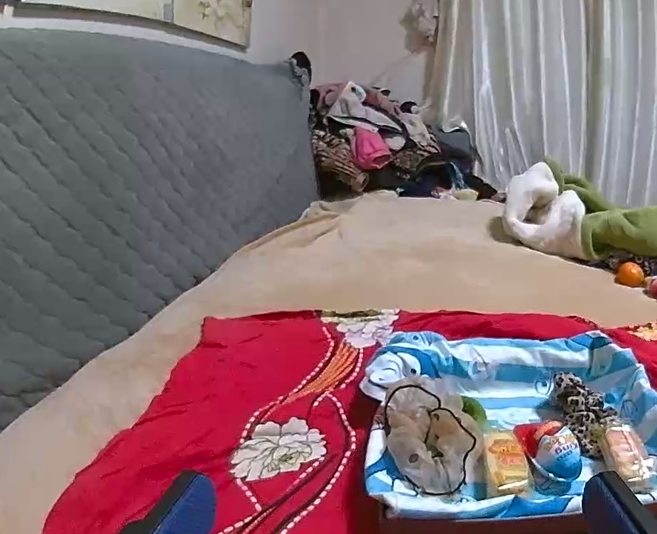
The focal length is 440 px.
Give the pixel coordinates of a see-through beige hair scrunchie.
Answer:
(432, 443)

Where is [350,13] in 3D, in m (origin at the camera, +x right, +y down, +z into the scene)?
(0.069, -1.659, 2.522)

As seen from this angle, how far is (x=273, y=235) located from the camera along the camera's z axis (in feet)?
3.967

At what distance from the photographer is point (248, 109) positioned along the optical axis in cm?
131.3

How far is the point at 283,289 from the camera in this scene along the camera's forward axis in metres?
0.833

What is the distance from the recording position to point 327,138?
1.914 m

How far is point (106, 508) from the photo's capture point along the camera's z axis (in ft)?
1.021

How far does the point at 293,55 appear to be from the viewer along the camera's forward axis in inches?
80.81

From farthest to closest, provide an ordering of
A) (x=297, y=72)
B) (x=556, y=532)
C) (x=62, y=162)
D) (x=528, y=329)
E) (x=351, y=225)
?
(x=297, y=72), (x=351, y=225), (x=62, y=162), (x=528, y=329), (x=556, y=532)

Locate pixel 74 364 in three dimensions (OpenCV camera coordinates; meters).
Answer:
(-0.408, 0.131, 0.602)

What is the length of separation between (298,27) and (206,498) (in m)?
2.547

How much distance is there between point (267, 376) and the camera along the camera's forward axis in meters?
0.521

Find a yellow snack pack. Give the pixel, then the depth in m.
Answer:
(508, 462), 0.332 m

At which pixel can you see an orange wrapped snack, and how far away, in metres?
(627,454), 0.304 metres

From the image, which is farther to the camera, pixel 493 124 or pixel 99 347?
pixel 493 124

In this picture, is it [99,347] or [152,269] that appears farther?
[152,269]

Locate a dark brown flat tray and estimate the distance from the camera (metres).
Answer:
(481, 532), 0.274 metres

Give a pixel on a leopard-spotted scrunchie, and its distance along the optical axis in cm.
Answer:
(584, 411), 37.4 cm

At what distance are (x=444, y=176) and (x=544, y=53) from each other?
1162 mm

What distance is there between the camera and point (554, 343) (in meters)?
0.477

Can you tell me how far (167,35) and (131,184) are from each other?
0.703 m

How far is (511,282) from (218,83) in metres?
0.950
